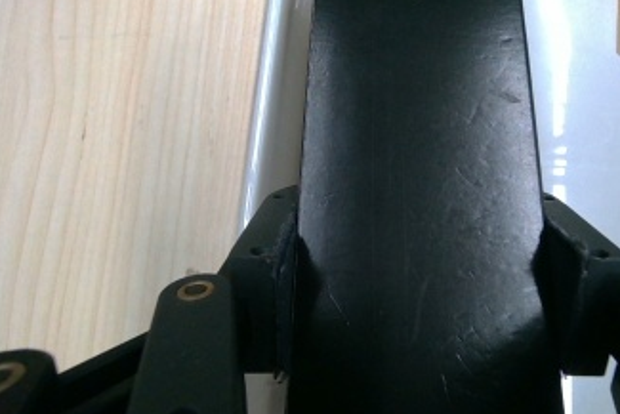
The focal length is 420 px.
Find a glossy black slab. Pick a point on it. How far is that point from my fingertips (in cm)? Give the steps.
Where the fingertips would meet: pixel (407, 218), depth ≈ 11.4 cm
Glossy black slab: pixel (420, 346), depth ≈ 7.7 cm
Forward = object depth - fingertip depth = 7.7 - 11.4 = -3.7 cm
Right of the fingertips ≈ 0.0 cm
Down from the fingertips ≈ 2.2 cm
Total distance = √(forward² + right² + down²) = √((-3.7)² + 0.0² + 2.2²) = 4.3 cm
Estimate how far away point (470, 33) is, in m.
0.097
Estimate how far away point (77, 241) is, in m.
0.177
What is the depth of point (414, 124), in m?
0.091
